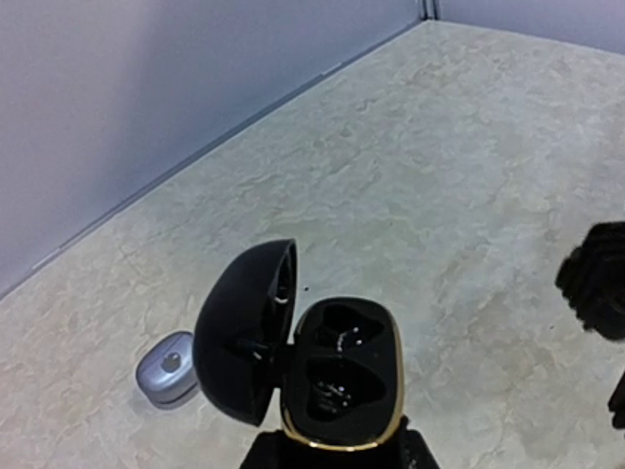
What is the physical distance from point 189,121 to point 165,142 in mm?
44

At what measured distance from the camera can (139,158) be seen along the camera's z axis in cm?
62.3

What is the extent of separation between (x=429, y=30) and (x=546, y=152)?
0.428 metres

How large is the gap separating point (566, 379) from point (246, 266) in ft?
0.964

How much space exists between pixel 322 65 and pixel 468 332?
55.6 cm

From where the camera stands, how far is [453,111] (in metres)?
0.595

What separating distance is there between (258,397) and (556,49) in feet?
2.517

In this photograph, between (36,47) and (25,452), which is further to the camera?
(36,47)

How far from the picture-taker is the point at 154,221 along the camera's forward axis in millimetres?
563

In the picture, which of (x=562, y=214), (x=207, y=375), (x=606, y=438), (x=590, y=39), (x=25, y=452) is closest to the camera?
(x=207, y=375)

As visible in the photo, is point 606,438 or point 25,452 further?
point 25,452

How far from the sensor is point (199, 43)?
61.9 cm

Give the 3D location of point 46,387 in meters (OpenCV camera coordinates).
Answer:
(-0.245, 0.144, 0.407)

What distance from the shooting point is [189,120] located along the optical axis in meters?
0.654

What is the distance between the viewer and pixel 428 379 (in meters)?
0.339

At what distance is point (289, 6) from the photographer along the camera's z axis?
0.693 m

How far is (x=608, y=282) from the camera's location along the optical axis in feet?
0.423

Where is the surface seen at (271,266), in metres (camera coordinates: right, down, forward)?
(-0.008, 0.007, 0.103)

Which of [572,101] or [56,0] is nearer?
[56,0]

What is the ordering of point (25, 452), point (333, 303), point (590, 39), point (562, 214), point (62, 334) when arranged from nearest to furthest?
point (333, 303), point (25, 452), point (562, 214), point (62, 334), point (590, 39)

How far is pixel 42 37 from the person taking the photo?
47.6 cm

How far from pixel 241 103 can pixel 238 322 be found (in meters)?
0.654

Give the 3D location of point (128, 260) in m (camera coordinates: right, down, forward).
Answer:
(-0.198, 0.030, 0.518)
